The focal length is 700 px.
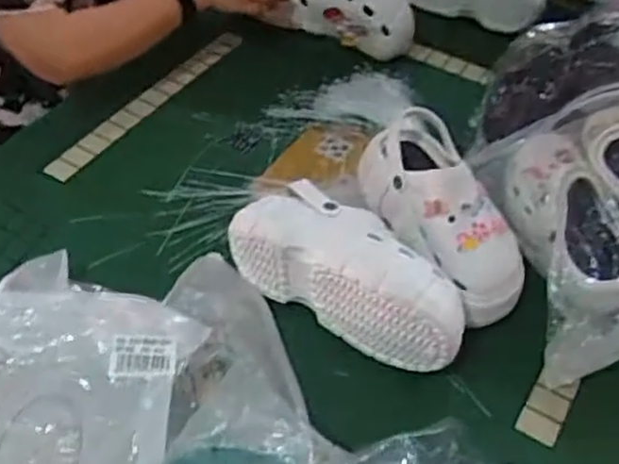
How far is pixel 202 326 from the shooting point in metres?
0.713

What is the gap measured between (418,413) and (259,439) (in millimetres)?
191

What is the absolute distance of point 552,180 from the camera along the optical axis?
0.830m

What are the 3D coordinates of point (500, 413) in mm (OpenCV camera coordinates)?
(203, 193, 739)

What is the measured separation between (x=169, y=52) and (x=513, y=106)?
1.746 feet

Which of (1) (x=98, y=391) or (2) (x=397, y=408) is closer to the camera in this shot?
(1) (x=98, y=391)

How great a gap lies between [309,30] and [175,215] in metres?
0.461

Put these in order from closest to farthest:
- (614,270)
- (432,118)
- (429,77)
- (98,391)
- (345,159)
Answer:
(98,391)
(614,270)
(432,118)
(345,159)
(429,77)

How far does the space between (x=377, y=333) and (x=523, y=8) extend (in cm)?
75.6

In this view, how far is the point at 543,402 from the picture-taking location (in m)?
0.729

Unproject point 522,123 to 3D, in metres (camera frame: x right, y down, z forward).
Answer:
(0.287, -0.147, 0.938)

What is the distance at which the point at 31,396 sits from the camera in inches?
25.07

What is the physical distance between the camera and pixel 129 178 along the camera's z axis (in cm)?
93.7

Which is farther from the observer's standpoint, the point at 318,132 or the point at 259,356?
the point at 318,132

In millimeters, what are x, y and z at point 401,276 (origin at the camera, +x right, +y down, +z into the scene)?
(90, 44, 682)

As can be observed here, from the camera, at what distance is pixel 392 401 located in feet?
2.440

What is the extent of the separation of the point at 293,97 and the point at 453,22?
35.6cm

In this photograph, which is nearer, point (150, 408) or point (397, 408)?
point (150, 408)

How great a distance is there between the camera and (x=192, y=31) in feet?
3.594

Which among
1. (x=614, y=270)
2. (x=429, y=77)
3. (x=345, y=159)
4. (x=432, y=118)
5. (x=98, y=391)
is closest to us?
(x=98, y=391)

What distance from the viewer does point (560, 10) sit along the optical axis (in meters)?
1.202

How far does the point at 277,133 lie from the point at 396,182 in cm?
25.9

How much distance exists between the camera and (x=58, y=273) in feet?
2.579
